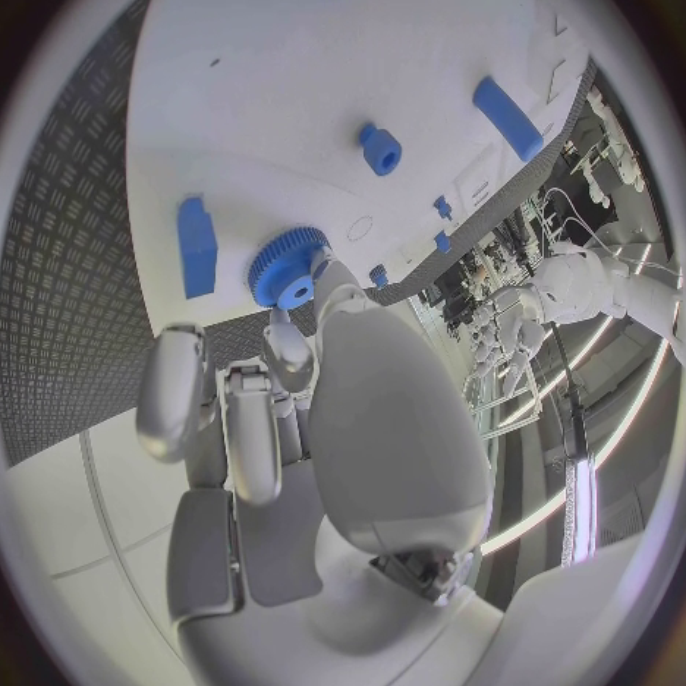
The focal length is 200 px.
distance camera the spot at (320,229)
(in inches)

4.8

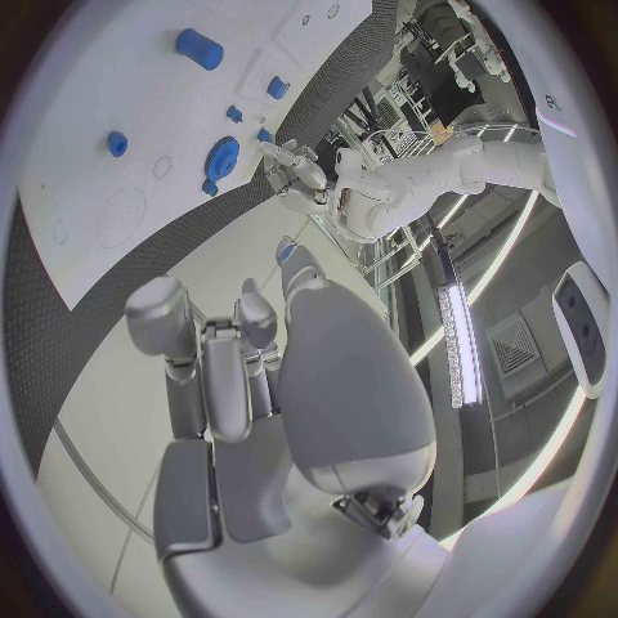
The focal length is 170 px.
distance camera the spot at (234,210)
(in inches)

17.2

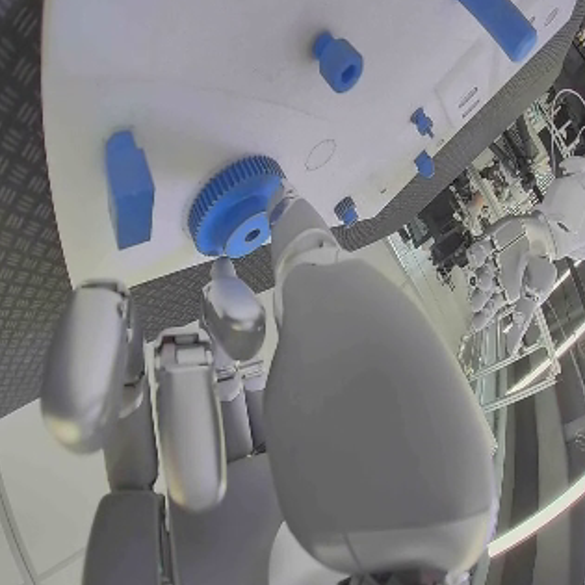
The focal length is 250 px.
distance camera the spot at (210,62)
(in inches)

2.6

